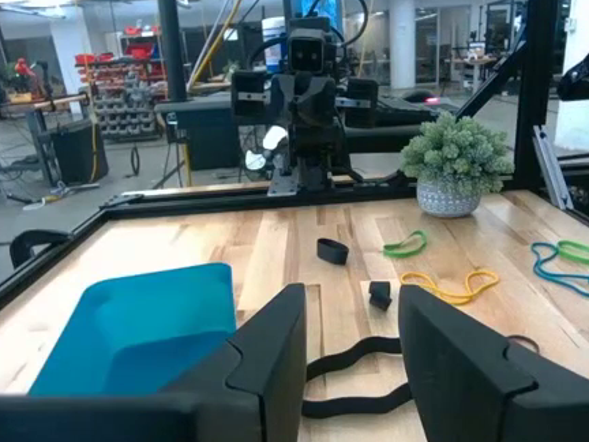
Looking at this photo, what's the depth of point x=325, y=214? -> Around 52.0 cm
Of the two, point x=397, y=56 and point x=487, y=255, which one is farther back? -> Point x=397, y=56
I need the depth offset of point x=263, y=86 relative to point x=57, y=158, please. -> Around -279.6 cm
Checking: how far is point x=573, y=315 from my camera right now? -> Around 31.8 cm
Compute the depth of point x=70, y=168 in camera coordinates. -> Around 336.1 cm
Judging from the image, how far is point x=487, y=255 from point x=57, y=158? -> Around 352.2 cm
